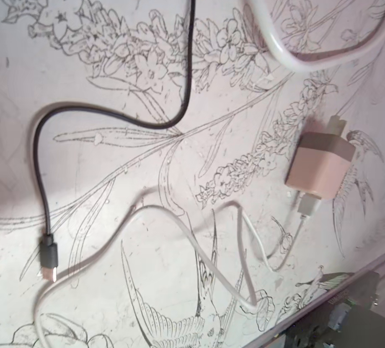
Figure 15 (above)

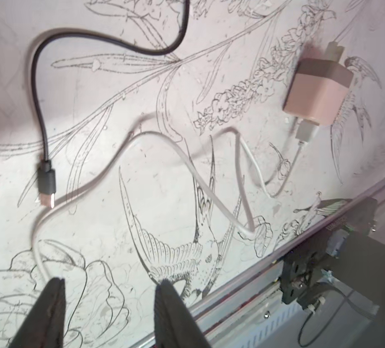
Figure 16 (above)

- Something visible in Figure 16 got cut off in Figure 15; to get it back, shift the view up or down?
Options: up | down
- down
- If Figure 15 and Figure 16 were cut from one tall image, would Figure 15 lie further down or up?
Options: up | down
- up
